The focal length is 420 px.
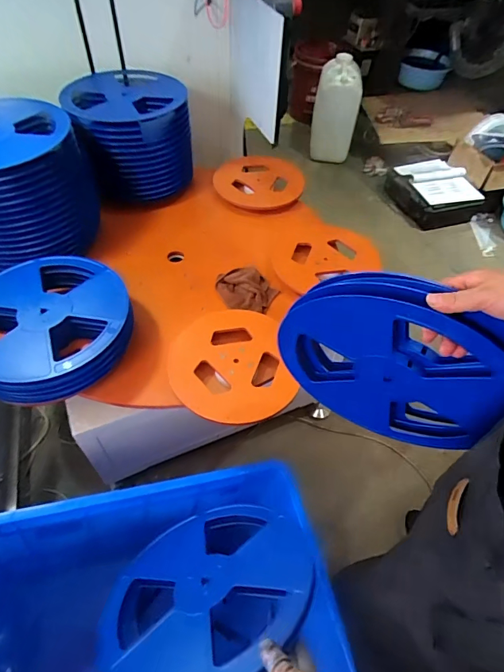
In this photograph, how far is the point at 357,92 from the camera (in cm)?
226.0

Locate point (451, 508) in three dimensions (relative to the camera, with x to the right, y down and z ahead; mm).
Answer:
(193, 167, 404)

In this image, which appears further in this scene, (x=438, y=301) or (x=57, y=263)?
(x=57, y=263)

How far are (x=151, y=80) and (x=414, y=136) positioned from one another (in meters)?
1.614

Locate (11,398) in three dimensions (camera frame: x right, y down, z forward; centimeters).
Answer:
(-44.5, 11.6, 76.9)

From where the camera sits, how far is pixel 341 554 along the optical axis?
1.064 m

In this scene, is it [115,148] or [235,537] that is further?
[115,148]

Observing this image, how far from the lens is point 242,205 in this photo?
122.6 cm

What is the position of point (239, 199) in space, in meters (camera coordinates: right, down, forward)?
(-0.036, -0.404, 1.228)

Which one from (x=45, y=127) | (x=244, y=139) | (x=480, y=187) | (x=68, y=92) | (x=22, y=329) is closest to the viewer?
(x=22, y=329)

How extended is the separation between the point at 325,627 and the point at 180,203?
1.111m

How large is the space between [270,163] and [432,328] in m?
1.078

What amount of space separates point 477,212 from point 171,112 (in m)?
1.636

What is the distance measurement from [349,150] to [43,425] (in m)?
2.145

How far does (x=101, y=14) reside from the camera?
3.665 feet

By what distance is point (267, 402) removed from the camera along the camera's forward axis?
798 millimetres

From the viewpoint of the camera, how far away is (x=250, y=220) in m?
1.232

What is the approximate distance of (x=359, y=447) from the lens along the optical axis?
4.252 feet

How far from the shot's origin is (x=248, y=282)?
1003mm

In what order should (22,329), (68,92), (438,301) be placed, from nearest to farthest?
(438,301), (22,329), (68,92)

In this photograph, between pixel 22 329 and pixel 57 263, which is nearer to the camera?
pixel 22 329

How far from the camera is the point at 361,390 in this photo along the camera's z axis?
0.615 meters

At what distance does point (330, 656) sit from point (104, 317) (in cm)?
72.0
